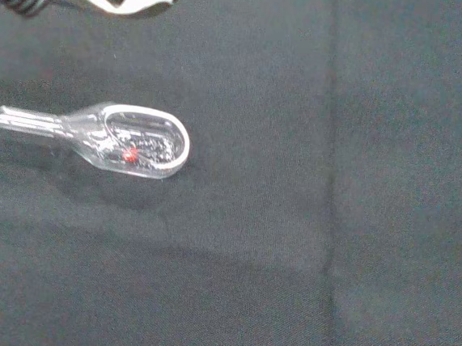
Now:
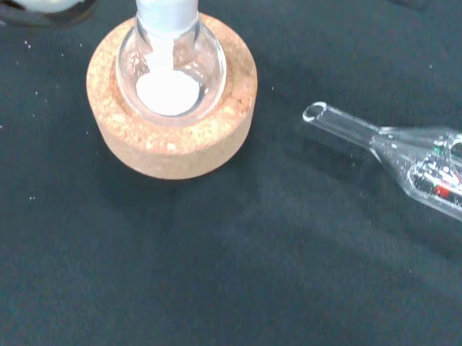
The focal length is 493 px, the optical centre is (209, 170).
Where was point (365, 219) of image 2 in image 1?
[63, 197]
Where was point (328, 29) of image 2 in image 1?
[19, 43]
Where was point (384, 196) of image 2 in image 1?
[80, 173]
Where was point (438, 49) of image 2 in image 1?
[119, 41]
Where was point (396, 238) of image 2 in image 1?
[91, 205]
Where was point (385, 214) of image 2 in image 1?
[81, 188]
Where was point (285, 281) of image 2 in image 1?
out of view
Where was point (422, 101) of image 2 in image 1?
[108, 86]
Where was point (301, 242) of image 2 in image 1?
[5, 232]
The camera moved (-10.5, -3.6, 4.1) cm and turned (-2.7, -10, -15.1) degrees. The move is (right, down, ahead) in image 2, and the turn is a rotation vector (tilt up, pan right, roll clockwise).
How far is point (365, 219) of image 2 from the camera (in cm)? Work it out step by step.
Match in image 1: (63, 197)
Lens distortion: small
Corrected for the turn = (63, 197) rotated by (2.7, 10, 15.1) degrees = (153, 147)
Shift in x = 153 - 365 = -212 px
Pixels from centre = 153 - 209 = -56 px
Depth = (focal length · move right - pixels from centre · move ahead) / shift = (493 · (-10.5) - (-56) · 4.1) / (-212) = (-5176.5 - (-229.6)) / (-212) = -4946.9 / (-212) = 23.3 cm
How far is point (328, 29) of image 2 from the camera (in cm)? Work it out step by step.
Match in image 1: (19, 43)
Lens distortion: small
Corrected for the turn = (19, 43) rotated by (2.7, 10, 15.1) degrees = (150, -9)
Shift in x = 150 - 328 = -178 px
Pixels from centre = 150 - 209 = -59 px
Depth = (focal length · move right - pixels from centre · move ahead) / shift = (493 · (-10.5) - (-59) · 4.1) / (-178) = (-5176.5 - (-241.9)) / (-178) = -4934.6 / (-178) = 27.7 cm
